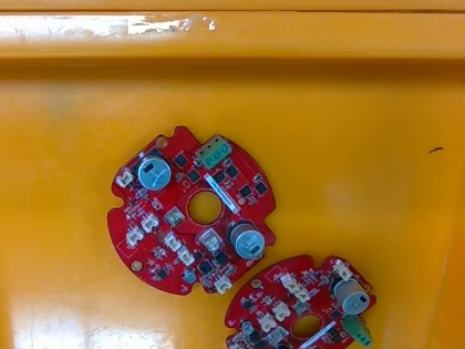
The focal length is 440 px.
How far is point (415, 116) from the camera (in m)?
0.232
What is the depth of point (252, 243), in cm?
23.3
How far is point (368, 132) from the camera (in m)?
0.234
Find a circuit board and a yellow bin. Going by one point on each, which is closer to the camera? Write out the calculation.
Circuit board: at (154, 231), depth ≈ 23.7 cm
Yellow bin: at (355, 53), depth ≈ 16.0 cm
Comparison: 16.0 < 23.7
Closer to the camera: yellow bin
